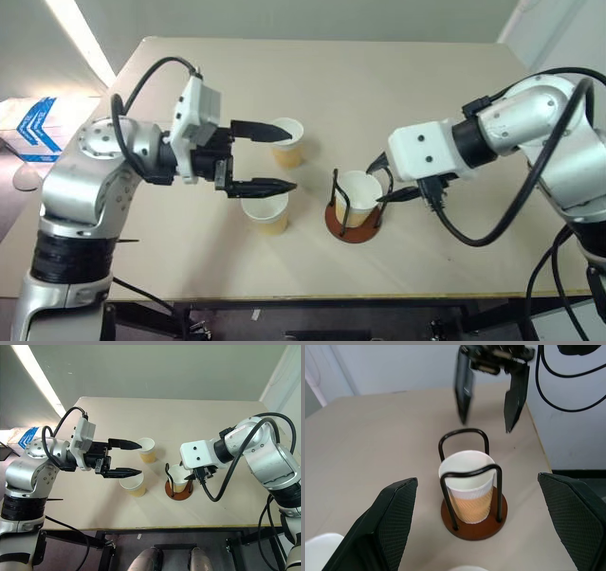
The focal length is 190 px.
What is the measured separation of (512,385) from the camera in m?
0.212

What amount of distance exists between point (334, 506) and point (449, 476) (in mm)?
247

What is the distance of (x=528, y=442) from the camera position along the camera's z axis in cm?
37.2

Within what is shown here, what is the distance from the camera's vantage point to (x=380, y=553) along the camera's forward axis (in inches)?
2.40

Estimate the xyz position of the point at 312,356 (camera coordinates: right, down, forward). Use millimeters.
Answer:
(-582, -414, 734)

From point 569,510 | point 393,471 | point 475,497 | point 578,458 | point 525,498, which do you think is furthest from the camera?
point 578,458

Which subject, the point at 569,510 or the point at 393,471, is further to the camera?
the point at 393,471

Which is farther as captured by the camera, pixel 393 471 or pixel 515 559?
pixel 393 471

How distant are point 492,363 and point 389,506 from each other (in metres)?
0.192

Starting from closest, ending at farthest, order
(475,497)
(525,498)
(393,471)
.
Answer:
(475,497) < (525,498) < (393,471)

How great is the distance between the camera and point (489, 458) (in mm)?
226

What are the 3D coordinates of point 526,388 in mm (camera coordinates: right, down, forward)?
(74, -76, 196)

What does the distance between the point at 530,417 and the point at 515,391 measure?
0.250 m

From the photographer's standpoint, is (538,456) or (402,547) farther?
(538,456)

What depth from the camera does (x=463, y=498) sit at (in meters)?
0.212

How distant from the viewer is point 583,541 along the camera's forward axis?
0.217 ft

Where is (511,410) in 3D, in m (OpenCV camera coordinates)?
(0.062, -0.054, 0.206)

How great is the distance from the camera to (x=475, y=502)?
21.7 centimetres

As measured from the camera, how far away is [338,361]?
0.774 m

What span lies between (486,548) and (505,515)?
50mm

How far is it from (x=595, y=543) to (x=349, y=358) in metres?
0.967

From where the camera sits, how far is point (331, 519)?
29.6 cm
